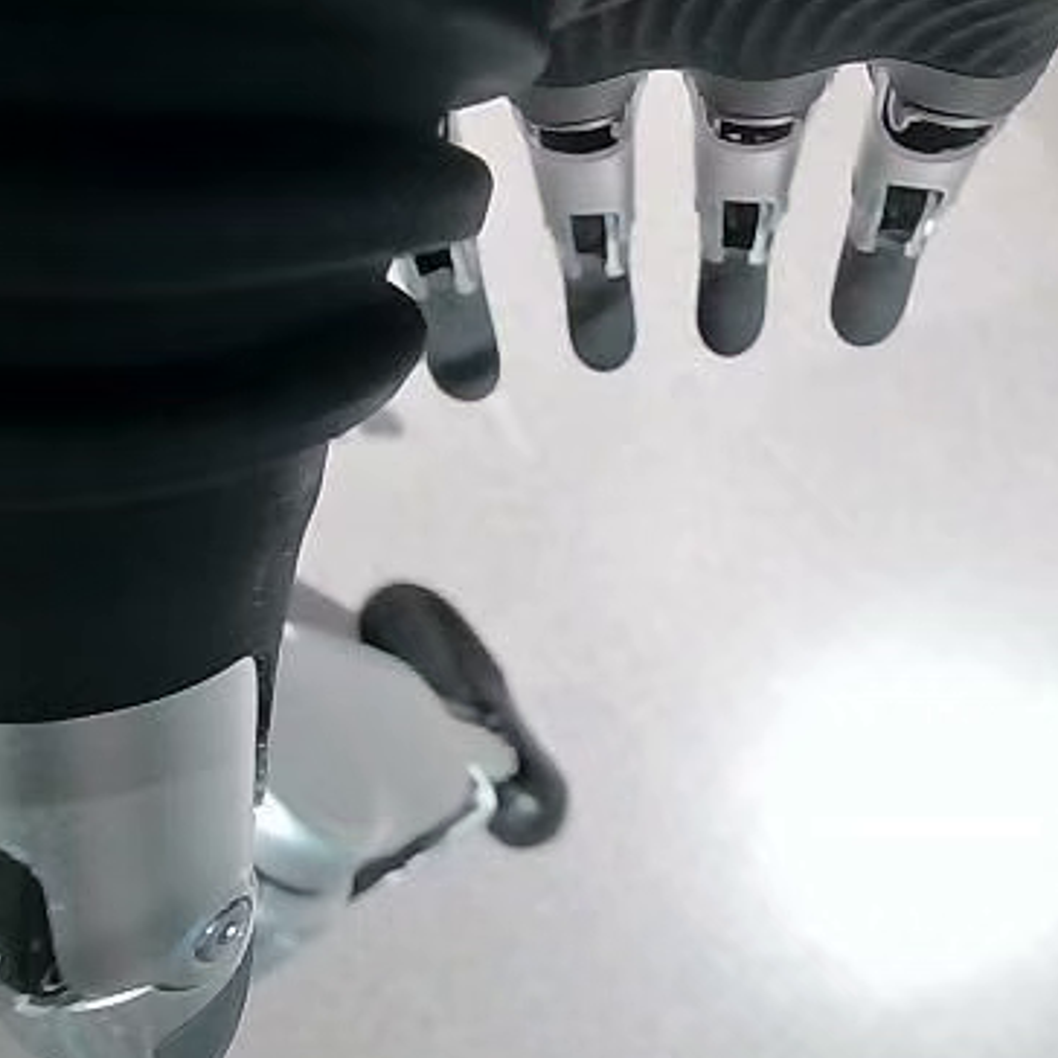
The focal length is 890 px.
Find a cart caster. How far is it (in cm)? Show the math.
Pixel: (411, 623)
Edges: (387, 589), (553, 835)
Apparent size = √((553 - 387)² + (835 - 589)²) = 297 px
True size ≈ 20.2 cm
Distance from the camera = focal length × true size / apparent size = 890 × 20.2 / 297 = 60.5 cm
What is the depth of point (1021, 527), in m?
0.644
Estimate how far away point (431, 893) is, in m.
0.600
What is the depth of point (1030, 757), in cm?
61.8
